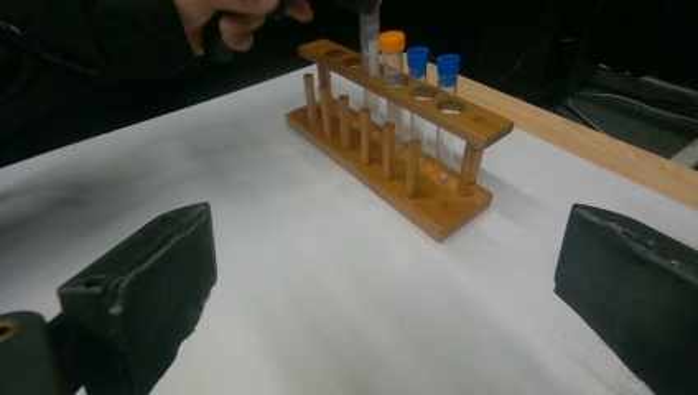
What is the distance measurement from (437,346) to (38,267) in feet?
1.040

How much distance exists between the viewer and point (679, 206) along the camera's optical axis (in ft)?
1.010

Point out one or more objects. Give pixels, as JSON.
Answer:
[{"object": "varnished wooden rack", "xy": [395, 137]}]

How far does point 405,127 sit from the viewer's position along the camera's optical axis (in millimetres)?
357

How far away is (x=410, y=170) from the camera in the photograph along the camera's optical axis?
289 mm

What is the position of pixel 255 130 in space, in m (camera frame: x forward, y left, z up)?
(0.425, 0.110, 0.078)

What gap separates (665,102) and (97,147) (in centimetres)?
210.4

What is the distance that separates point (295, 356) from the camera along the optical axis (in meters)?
0.227

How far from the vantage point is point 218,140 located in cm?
41.3

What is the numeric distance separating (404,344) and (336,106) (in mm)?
282

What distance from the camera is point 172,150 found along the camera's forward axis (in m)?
0.404

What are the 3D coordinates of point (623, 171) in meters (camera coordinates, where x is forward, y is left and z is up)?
(0.375, -0.290, 0.026)

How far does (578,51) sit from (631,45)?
599mm

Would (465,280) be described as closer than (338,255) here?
Yes

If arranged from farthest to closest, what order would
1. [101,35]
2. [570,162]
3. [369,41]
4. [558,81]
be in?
[558,81], [570,162], [369,41], [101,35]

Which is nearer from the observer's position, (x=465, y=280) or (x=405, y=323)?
(x=405, y=323)

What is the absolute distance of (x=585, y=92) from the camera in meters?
1.687

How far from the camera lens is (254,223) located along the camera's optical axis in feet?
1.035
